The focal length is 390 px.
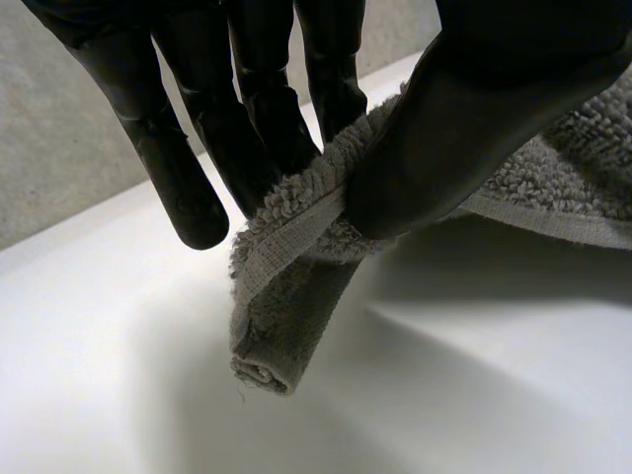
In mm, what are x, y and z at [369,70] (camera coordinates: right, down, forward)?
(111, -358, 814)

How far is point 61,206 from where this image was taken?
523mm

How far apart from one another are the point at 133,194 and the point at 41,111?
0.151 metres

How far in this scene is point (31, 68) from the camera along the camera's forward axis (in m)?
0.477

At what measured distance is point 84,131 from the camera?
0.524m

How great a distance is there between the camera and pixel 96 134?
0.534 metres

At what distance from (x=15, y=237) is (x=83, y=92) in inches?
8.30

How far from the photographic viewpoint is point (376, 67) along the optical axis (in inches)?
32.43

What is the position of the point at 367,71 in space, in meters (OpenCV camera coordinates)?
(0.107, -0.354, 0.811)

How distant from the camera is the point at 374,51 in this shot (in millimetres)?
813

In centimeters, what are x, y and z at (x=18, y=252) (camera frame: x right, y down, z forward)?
(-34.5, 1.4, 44.4)

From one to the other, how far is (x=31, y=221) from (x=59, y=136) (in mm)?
118

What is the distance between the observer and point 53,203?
20.39 inches

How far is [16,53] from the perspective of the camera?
1.529ft

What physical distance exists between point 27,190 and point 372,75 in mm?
630

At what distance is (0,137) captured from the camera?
47.2cm
